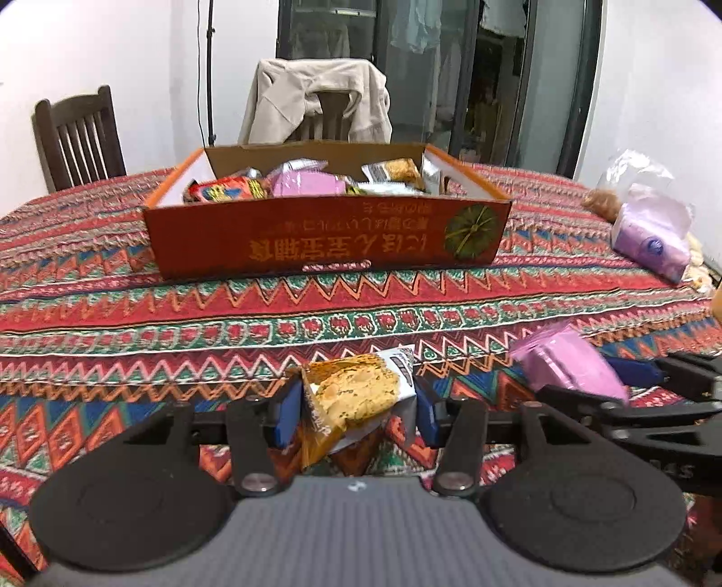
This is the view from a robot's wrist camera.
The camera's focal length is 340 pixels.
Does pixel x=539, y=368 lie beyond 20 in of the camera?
No
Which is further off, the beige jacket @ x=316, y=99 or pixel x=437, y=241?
The beige jacket @ x=316, y=99
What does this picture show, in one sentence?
A robot-style gripper holds a wrapped snack over a patterned tablecloth, with an open box of packets behind it.
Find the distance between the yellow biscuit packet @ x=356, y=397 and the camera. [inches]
5.1 in
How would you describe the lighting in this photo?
Bright and fairly even
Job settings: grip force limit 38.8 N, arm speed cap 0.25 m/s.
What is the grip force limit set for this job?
38.8 N
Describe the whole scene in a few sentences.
A black gripper with blue pads holds a small wrapped snack above a table covered with a brightly patterned red cloth. Behind it sits an open reddish-brown box containing several wrapped items, and more packets lie toward the right. In the background are wooden chairs, one draped with a pale garment, white walls and a glass-doored wardrobe.
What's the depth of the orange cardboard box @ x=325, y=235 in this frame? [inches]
10.6 in
